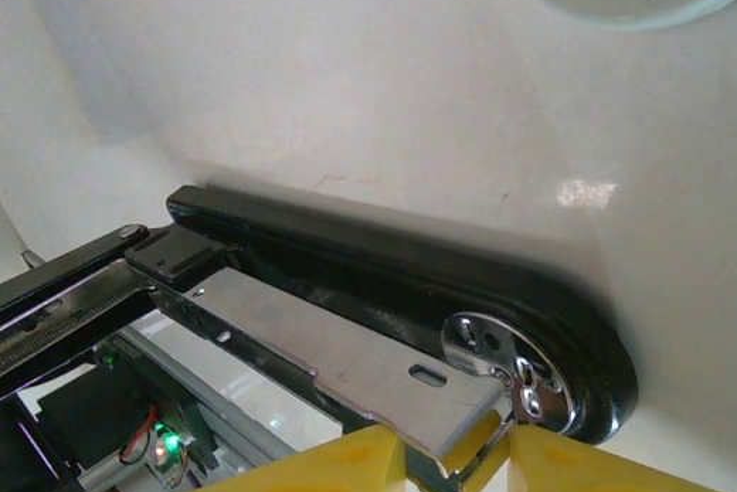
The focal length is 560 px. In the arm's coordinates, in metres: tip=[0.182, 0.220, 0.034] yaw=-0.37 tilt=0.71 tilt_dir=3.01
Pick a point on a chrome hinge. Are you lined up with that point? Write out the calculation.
Chrome hinge: pixel (518, 370)
Where the gripper would land, going straight down: (458, 450)
Gap right in the picture ~ 0.002 m
Gap up in the picture ~ 0.011 m
Picture right, in the arm's axes = (cos(yaw), sin(yaw)) = (cos(-0.37), sin(-0.37)) = (0.932, -0.362)
Picture up, in the arm's axes = (-sin(yaw), cos(yaw)) = (0.362, 0.932)
Move = gap right * picture right + gap up * picture up = 0.002 * (0.932, -0.362) + 0.011 * (0.362, 0.932) = (0.006, 0.010) m
Goal = tip + move = (0.182, 0.220) + (0.006, 0.010) = (0.188, 0.230) m
Distance to move = sqrt(0.006**2 + 0.010**2) = 0.012 m
Lined up (within 0.02 m)? 0.012 < 0.02, so yes
